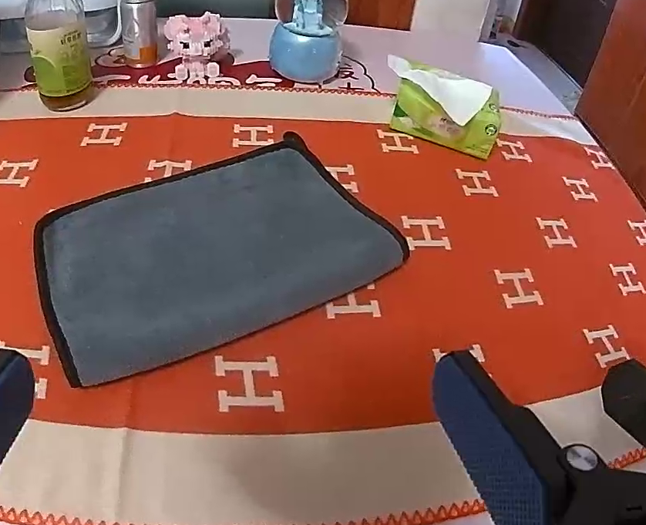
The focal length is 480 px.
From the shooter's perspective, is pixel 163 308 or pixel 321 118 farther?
pixel 321 118

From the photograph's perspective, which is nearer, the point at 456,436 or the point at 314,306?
the point at 456,436

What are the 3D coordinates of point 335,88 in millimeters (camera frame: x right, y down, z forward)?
(23, -236, 620)

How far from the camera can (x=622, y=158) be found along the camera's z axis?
74.68 inches

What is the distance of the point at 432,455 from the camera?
1.061 feet

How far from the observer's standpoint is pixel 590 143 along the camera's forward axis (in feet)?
2.161

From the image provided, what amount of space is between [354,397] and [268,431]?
0.068 metres

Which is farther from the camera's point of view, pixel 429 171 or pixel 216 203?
pixel 429 171

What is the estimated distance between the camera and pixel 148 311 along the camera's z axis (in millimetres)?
339

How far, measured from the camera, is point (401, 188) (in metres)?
0.504

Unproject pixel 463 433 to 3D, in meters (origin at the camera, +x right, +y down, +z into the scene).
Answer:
(0.035, 0.040, 0.104)

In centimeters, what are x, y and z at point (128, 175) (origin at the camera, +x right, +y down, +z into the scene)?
(-19.7, -8.8, 44.9)

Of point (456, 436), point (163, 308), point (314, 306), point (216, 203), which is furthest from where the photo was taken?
point (216, 203)

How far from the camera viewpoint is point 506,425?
0.089 metres

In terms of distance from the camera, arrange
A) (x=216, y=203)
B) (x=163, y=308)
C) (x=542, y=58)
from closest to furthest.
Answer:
(x=163, y=308), (x=216, y=203), (x=542, y=58)

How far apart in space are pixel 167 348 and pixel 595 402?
0.371m

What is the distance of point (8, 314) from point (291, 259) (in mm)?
242

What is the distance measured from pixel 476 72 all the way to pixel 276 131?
1.388 ft

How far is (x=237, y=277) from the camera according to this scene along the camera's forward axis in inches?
14.80

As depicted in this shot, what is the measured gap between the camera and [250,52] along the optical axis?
662 millimetres

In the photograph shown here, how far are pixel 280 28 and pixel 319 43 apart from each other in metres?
0.058

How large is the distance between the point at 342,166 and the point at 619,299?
351 millimetres

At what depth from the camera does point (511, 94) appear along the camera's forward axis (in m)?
0.715
